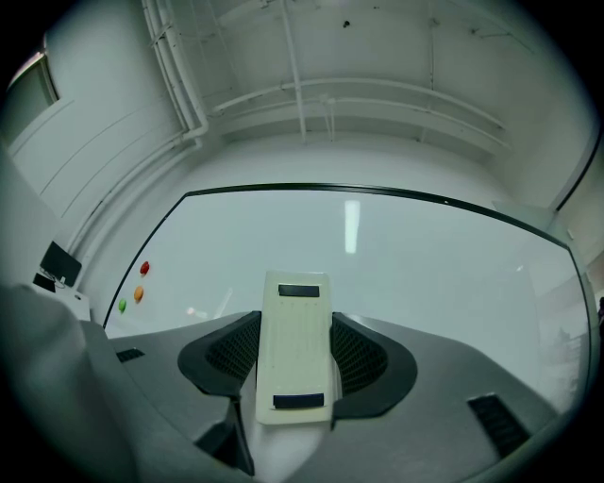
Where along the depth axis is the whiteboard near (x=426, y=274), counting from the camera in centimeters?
11.9 centimeters
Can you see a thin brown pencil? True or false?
false
